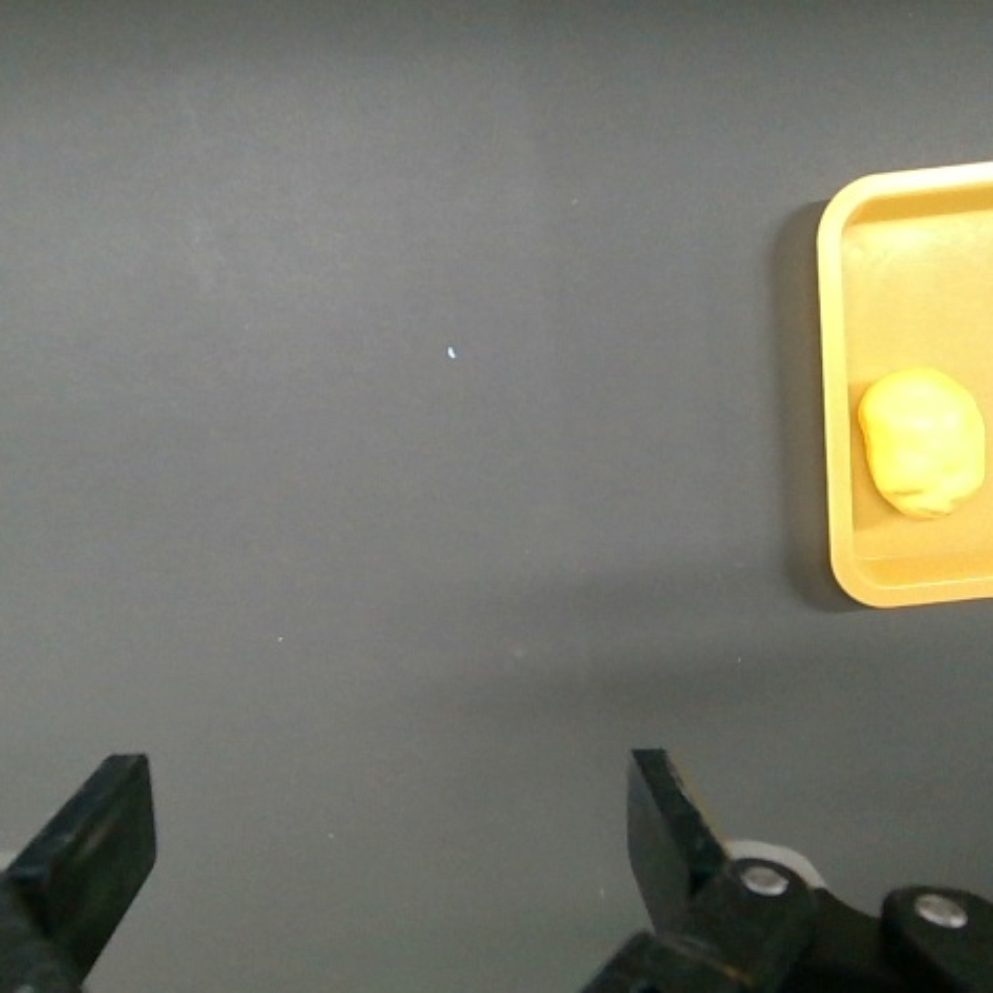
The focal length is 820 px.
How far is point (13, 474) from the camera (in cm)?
52.6
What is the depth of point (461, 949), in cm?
57.0
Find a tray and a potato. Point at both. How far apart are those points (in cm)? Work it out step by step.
Tray: pixel (945, 575), depth ≈ 51.6 cm
Potato: pixel (922, 444), depth ≈ 47.8 cm
Difference in the image plane ≈ 8.9 cm
Depth difference = 51.6 - 47.8 = 3.8 cm
Straight-line distance = √(difference in the image plane² + depth difference²) = √(8.9² + 3.8²) = 9.7 cm
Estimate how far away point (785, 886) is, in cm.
10.4
